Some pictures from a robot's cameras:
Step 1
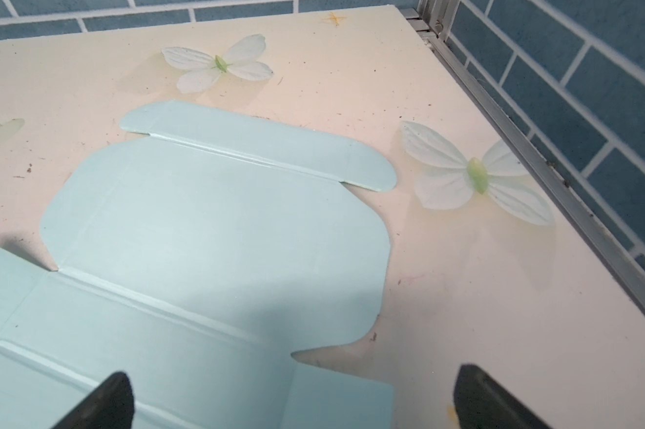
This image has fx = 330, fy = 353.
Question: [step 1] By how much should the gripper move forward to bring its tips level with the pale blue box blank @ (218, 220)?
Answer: 12.0cm

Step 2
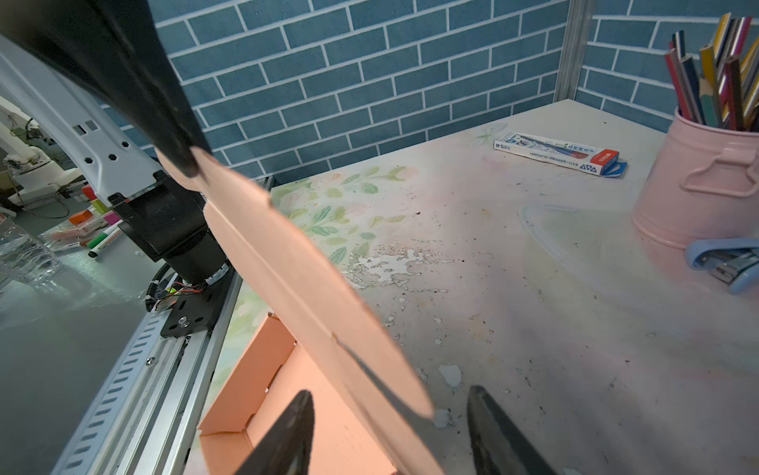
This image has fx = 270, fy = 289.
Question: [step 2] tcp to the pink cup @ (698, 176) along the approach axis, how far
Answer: 18.2cm

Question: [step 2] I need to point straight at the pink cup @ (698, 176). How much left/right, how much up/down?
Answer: 28.9cm to the right; 3.3cm up

